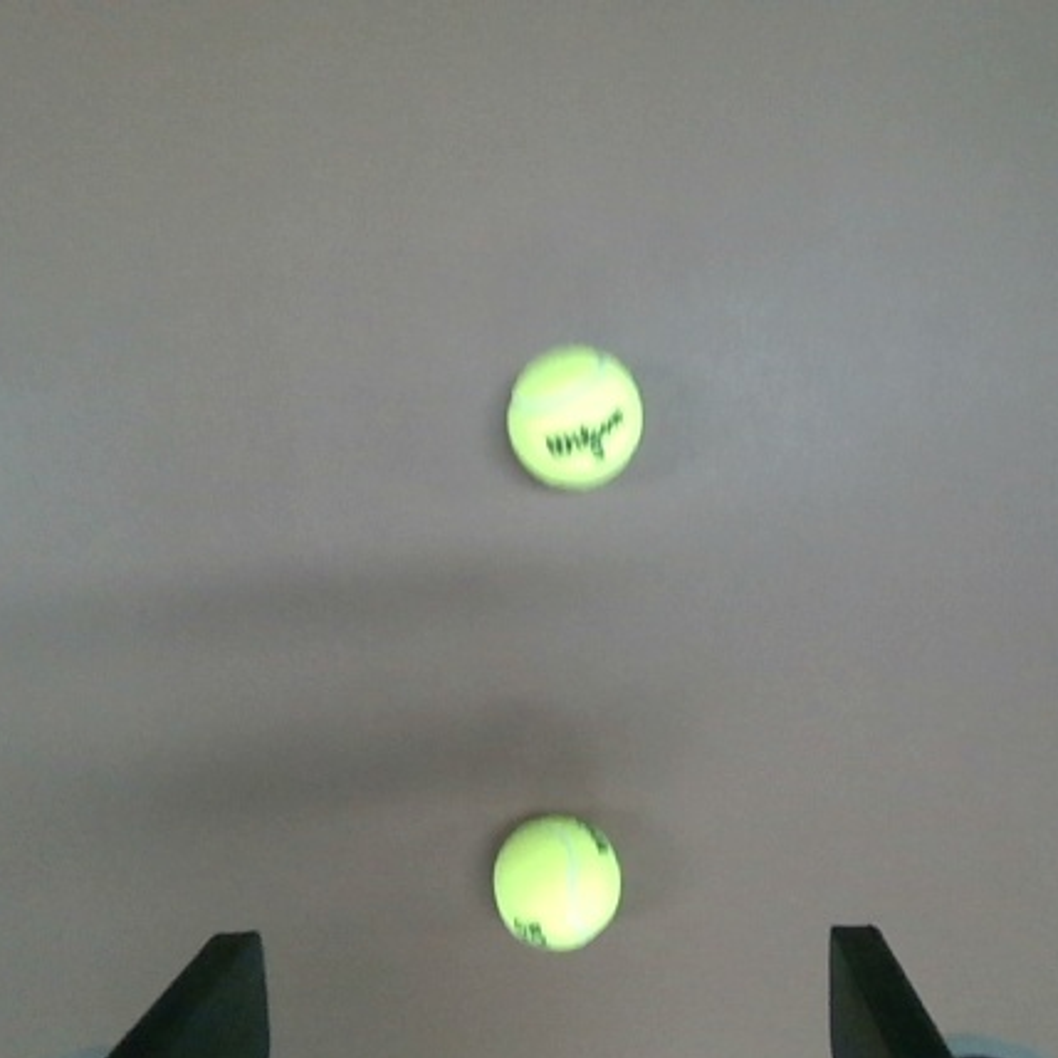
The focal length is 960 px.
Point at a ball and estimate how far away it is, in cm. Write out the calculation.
Pixel: (574, 414)
Edges: (574, 347), (574, 488)
Size in pixels = 488 − 347 = 141 px
Physical size ≈ 6.8 cm
Depth = focal length × physical size ÷ size in pixels = 960 × 6.8 ÷ 141 = 46.3 cm
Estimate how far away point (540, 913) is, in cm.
49.0
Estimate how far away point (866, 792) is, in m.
0.547
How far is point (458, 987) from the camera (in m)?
0.553
